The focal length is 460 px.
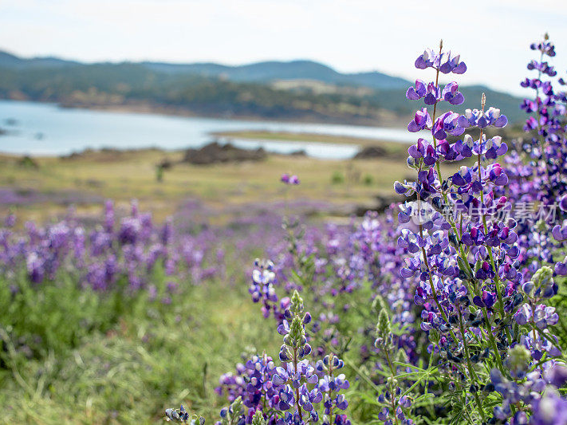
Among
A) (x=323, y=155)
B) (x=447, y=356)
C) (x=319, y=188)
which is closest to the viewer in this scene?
(x=447, y=356)

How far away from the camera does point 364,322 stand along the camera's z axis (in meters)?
3.78

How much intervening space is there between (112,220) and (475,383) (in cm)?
612

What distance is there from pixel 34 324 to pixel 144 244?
10.3 feet

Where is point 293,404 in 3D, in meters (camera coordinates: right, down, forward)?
(0.03, 0.68, 1.61)

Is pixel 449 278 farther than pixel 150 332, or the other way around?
pixel 150 332

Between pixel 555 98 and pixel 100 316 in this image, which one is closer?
pixel 555 98

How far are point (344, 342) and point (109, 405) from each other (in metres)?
2.52

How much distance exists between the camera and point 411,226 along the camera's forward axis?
1.89 m

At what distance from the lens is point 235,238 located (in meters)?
13.5

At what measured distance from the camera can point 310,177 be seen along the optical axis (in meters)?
43.2

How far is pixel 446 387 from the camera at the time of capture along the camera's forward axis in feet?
7.51

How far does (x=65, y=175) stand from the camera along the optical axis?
1561 inches

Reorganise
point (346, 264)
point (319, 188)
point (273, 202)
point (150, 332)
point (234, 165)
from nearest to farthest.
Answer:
1. point (346, 264)
2. point (150, 332)
3. point (273, 202)
4. point (319, 188)
5. point (234, 165)

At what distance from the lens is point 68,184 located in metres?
31.1

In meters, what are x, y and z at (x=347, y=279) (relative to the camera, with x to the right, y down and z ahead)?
(0.48, 0.50, 3.44)

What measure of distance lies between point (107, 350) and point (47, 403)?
0.89m

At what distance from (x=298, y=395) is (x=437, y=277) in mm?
646

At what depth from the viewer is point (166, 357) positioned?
4606 mm

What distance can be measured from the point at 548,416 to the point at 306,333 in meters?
1.27

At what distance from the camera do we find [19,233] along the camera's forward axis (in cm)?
931

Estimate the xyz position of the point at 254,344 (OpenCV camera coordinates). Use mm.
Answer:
(-264, 1215, 4181)

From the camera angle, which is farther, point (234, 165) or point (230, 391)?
point (234, 165)
